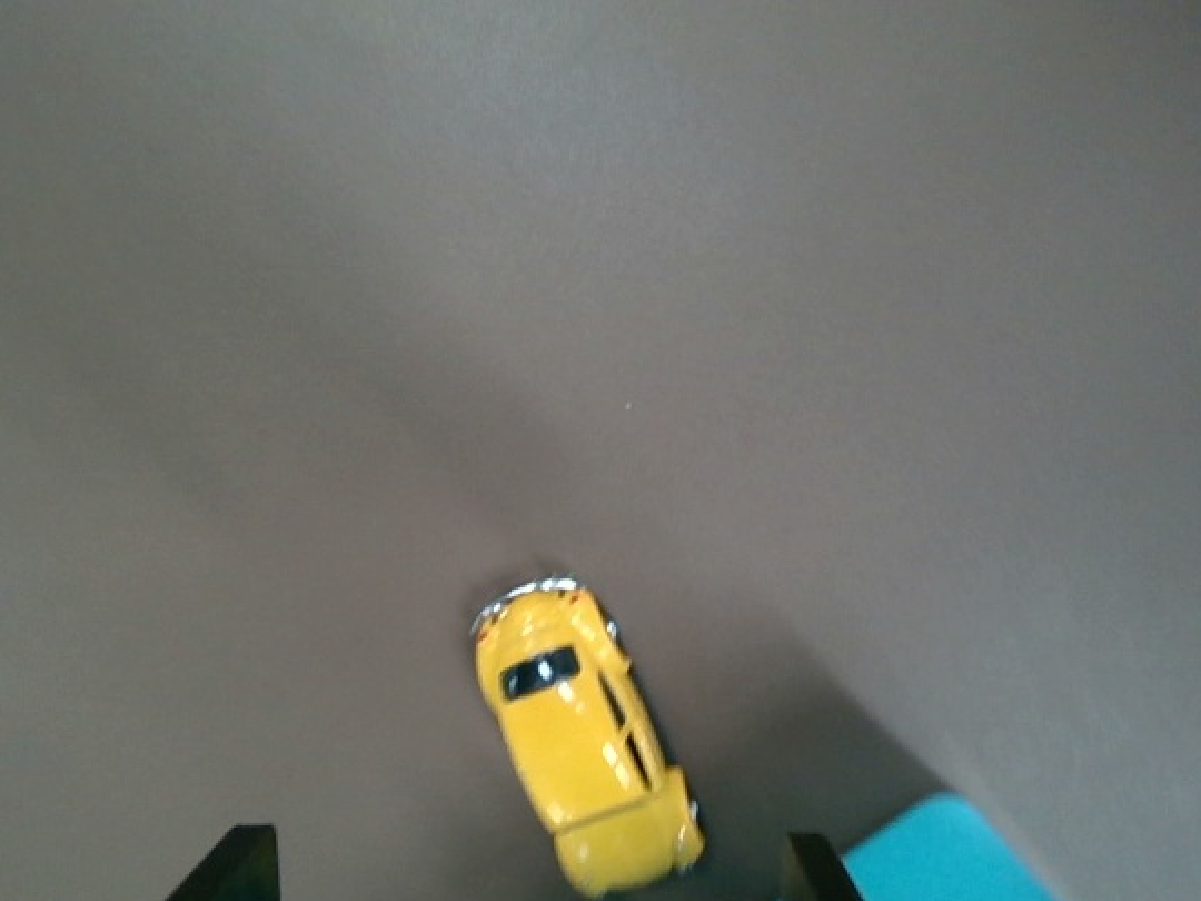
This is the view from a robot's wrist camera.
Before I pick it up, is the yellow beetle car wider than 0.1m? no
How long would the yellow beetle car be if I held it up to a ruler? 0.104m
